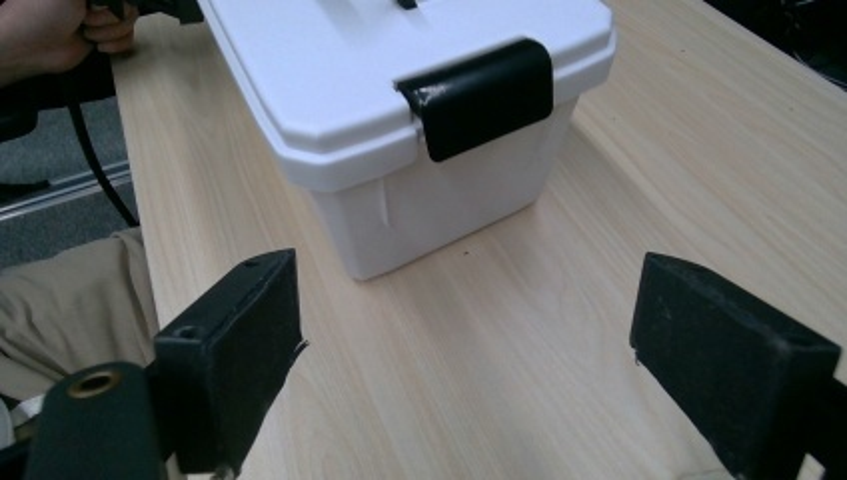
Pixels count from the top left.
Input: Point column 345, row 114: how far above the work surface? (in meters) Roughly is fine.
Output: It's 0.15 metres up.
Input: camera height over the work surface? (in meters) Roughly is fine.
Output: The camera is at 0.27 metres.
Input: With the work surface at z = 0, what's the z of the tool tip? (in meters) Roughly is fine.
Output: The drop is 0.17 metres.
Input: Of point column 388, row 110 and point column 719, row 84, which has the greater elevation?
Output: Point column 388, row 110 is higher.
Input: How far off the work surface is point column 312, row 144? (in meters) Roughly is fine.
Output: It's 0.14 metres up.
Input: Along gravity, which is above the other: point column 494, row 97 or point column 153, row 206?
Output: It's point column 494, row 97.
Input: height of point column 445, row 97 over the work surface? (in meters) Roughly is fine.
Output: Its height is 0.15 metres.
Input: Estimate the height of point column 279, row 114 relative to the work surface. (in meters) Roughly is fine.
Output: Its height is 0.15 metres.
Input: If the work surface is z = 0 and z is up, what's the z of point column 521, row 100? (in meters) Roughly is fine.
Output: It's 0.14 metres up.
